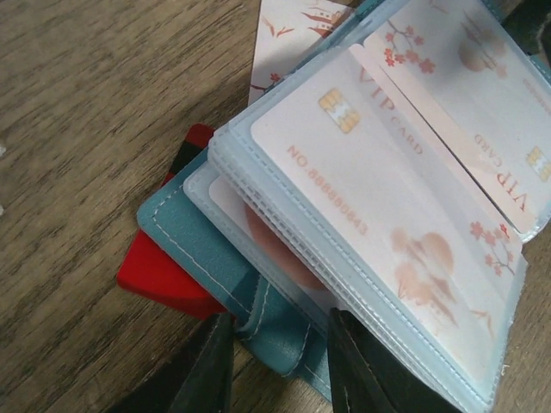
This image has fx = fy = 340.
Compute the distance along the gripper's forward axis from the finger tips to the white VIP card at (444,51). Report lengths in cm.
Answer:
Approximately 5.8 cm
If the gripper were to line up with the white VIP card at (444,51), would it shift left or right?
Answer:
Right
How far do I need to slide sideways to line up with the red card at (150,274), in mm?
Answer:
Left by 37 mm
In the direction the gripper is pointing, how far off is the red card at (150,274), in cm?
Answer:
Approximately 0.6 cm
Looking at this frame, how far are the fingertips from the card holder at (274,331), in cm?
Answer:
Approximately 0.3 cm
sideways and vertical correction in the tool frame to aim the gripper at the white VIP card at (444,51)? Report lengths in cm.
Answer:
Right by 5.8 cm, up by 7.3 cm
